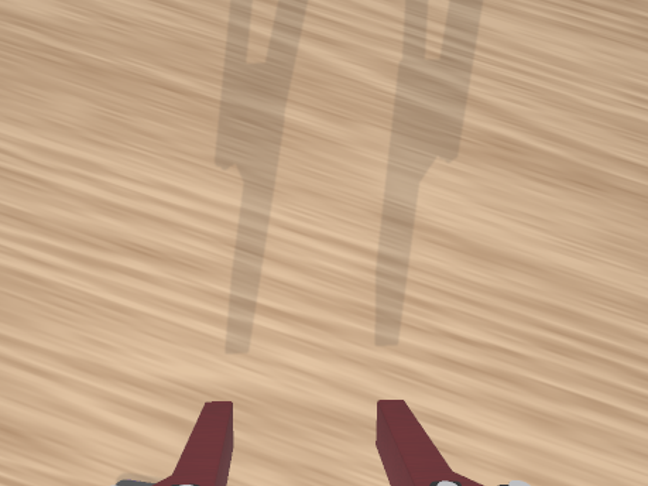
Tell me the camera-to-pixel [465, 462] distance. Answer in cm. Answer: 15.7 centimetres
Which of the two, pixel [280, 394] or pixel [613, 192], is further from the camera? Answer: pixel [613, 192]
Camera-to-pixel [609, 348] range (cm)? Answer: 17.5 centimetres
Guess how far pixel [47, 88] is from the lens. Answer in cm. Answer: 18.3 centimetres
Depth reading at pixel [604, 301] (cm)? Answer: 18.1 centimetres
